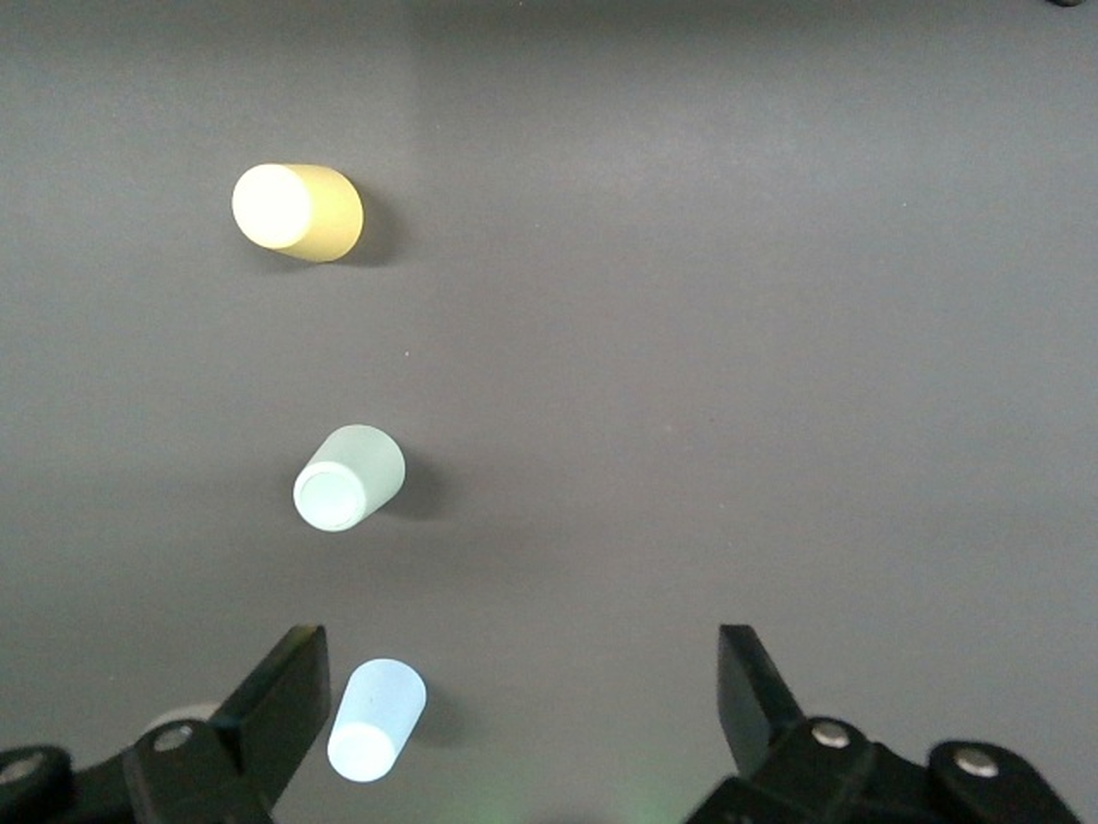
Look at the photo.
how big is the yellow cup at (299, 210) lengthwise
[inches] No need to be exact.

~4 in

